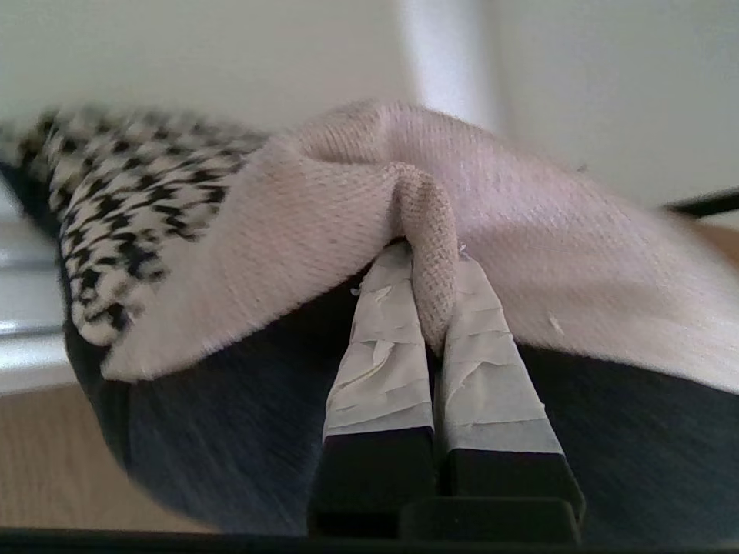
Measured in 3D, the distance from the point at (446, 91) to the point at (203, 27) is 31 centimetres.
The camera is separated from the point at (203, 27) by 41 centimetres.
Looking through the camera, the point at (729, 116) is about 47 centimetres away.
Measured from the camera, the point at (638, 75) is 52 centimetres away.
Checking the point at (37, 106) against the point at (446, 91), the one with less depth is the point at (37, 106).
The range from the camera to the point at (660, 118) is 51 centimetres.
The point at (481, 91) has a depth from the camera of 65 centimetres.
Straight-line distance, the point at (37, 106) to the point at (638, 75): 55 centimetres.
